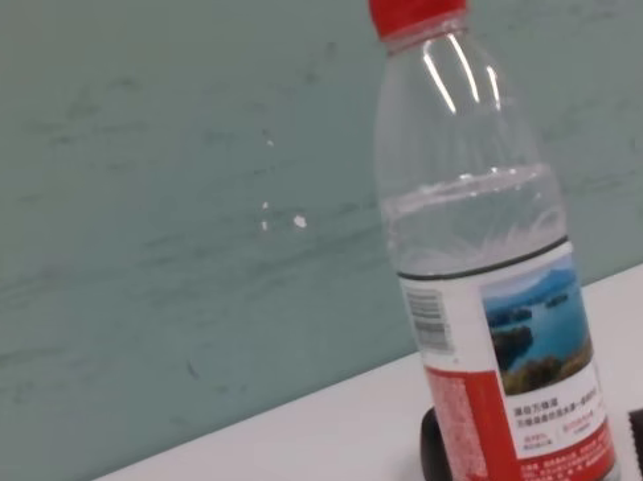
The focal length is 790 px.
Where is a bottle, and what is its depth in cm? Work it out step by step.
Position in the image: (474, 217)
Edges: (402, 284), (570, 249)
Apparent span = √((570 - 402)² + (284 - 249)²) = 172 px
True span ≈ 5.9 cm
Distance from the camera = focal length · true span / apparent span = 790 · 5.9 / 172 = 27.1 cm
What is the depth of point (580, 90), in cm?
63.3
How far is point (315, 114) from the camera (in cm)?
56.0
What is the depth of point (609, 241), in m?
0.666
